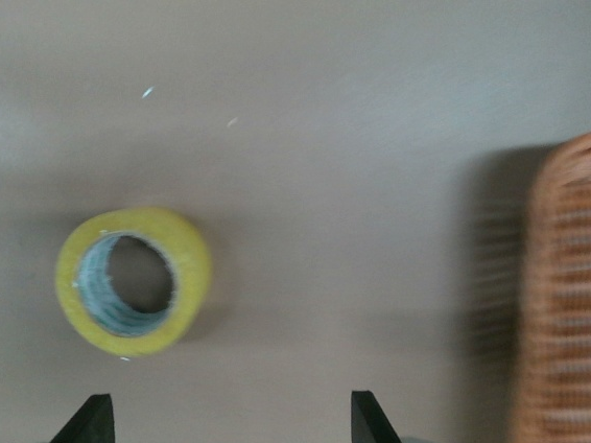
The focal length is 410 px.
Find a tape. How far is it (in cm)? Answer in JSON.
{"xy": [123, 331], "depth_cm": 30.2}
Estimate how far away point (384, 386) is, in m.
0.326
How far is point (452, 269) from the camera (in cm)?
30.5
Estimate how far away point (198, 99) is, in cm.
30.0
